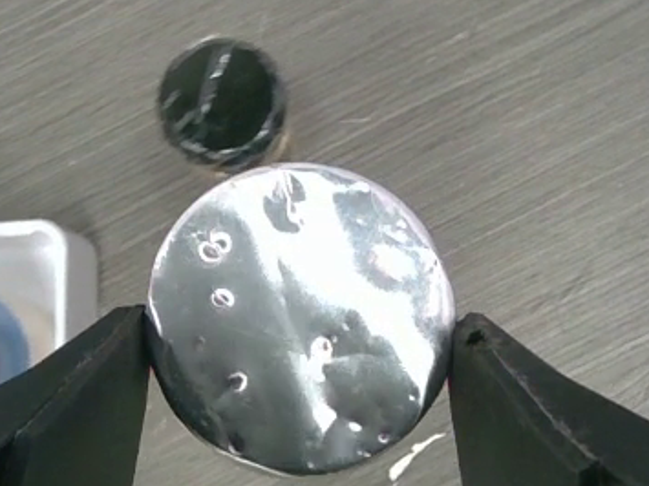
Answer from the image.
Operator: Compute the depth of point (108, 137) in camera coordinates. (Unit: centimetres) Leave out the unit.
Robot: 35.5
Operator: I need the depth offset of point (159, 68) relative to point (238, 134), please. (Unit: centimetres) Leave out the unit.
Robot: 11.4
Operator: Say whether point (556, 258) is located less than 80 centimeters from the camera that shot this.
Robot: yes
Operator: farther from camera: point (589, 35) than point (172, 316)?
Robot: yes
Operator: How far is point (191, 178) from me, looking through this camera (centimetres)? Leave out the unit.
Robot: 35.1
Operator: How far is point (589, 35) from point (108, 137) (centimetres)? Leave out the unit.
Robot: 22.0
